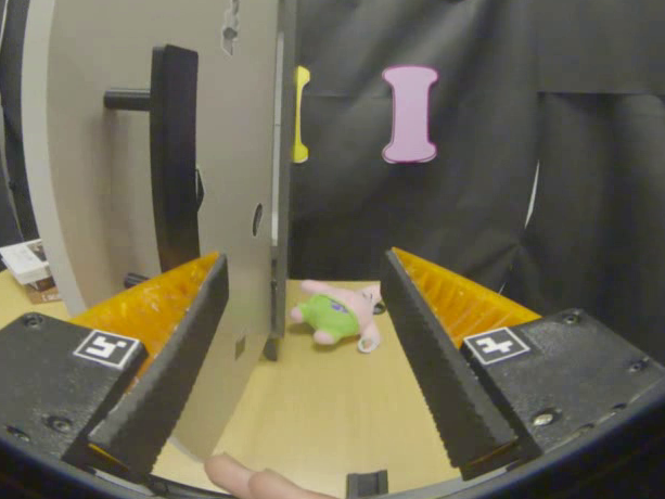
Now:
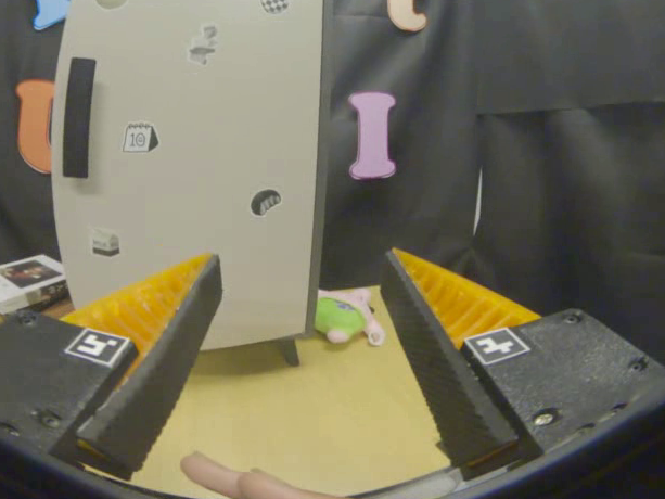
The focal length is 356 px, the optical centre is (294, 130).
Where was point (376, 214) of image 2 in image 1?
[413, 201]
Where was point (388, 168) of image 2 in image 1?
[428, 152]
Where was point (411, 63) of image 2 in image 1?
[458, 33]
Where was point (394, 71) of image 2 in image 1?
[437, 41]
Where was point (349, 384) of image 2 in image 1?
[317, 388]
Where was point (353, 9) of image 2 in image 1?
out of view
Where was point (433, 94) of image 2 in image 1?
[485, 68]
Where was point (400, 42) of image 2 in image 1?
[445, 9]
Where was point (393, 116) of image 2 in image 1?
[435, 93]
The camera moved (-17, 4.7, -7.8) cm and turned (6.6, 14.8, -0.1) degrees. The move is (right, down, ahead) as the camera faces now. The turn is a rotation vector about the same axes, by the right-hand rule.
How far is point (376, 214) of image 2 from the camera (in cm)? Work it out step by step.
In image 1: (413, 201)
Lens distortion: too large to triangulate
Depth by eye: about 109.0 cm
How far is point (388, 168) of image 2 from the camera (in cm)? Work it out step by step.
In image 1: (428, 152)
Lens distortion: too large to triangulate
Depth by eye: about 108.1 cm
